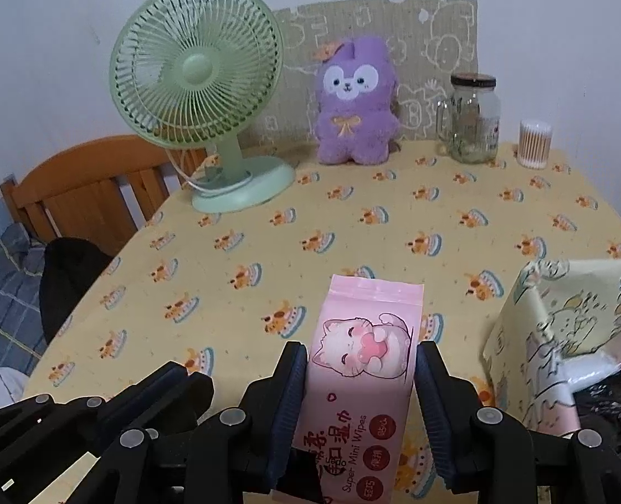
**Question:** Calculate the distance from the spot at <194, 452> to the spot at <308, 3>. (Unit: m) A rough figure will do. Number only.
**Answer:** 0.64

**Question:** What depth does the camera see the spot at <266, 168> at (m)? A rough figure will do. Number only.
**Answer:** 0.53

**Question:** Tell me how far into the scene the spot at <194, 452> sits, measured from the camera. (Unit: m) A rough figure will do. Number only.
**Answer:** 0.07

**Question:** depth check: the spot at <308, 3> vs the spot at <94, 119>, which is farther
**Answer:** spot at <94, 119>

**Question:** From the camera's point of view, is the spot at <103, 141> more than 0.93 m away?
**Answer:** No

**Question:** how far away is the spot at <421, 221> from the camera in this shot
(Unit: m) A rough figure will do. Number only.
**Answer:** 0.38

